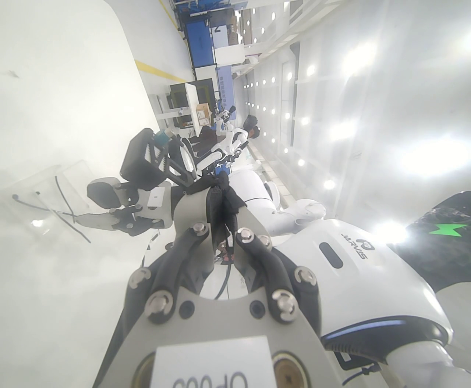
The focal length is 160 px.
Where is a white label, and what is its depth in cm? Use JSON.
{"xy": [241, 363], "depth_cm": 4.7}
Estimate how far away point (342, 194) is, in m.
4.378
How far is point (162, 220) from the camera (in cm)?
23.8
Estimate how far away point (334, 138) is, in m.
4.273
